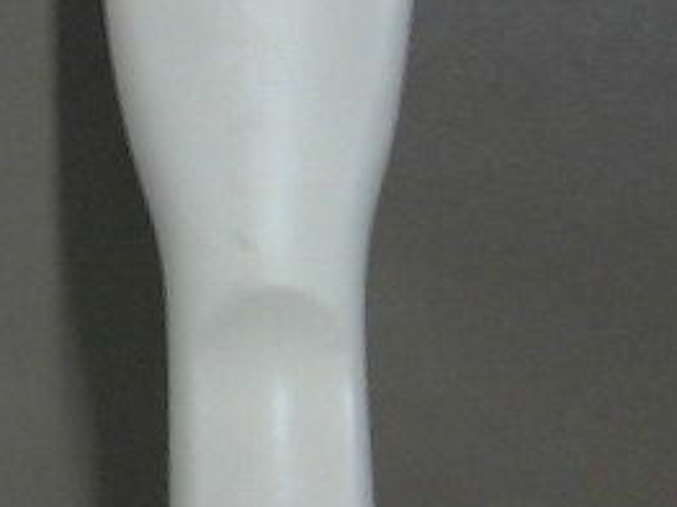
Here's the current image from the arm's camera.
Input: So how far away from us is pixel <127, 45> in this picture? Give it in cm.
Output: It's about 14.4 cm away.
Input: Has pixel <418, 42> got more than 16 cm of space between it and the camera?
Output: yes
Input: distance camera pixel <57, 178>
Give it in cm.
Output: It's roughly 22.4 cm from the lens.
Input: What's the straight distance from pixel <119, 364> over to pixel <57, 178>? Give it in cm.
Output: I get 3.8 cm.
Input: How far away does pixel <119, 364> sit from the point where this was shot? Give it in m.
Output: That's 0.231 m.
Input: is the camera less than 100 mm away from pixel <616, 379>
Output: no
